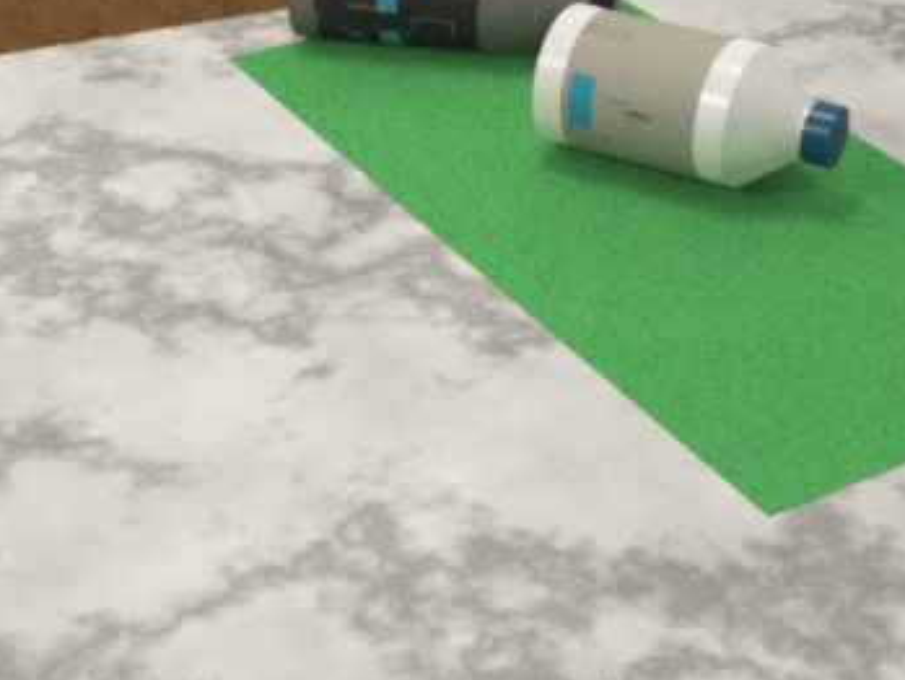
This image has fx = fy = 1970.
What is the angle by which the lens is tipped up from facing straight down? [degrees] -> 58°
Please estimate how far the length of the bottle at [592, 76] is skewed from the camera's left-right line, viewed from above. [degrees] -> 31°
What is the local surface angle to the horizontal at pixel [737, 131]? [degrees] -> 80°
